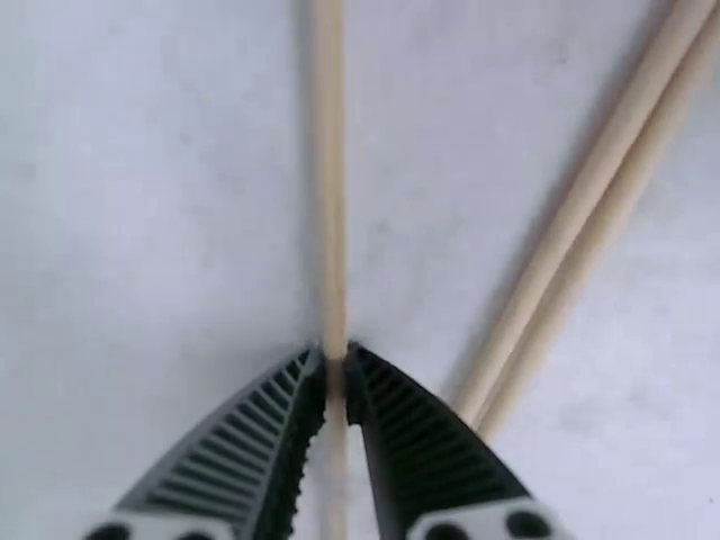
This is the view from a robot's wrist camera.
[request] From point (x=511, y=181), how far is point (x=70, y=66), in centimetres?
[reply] 9 centimetres.
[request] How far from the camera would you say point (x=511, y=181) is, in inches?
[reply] 4 inches.
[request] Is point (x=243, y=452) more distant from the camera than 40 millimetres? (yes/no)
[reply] Yes.
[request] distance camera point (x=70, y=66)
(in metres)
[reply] 0.09 metres.
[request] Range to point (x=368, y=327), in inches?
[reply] 5 inches.
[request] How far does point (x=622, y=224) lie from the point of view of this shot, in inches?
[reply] 4 inches.
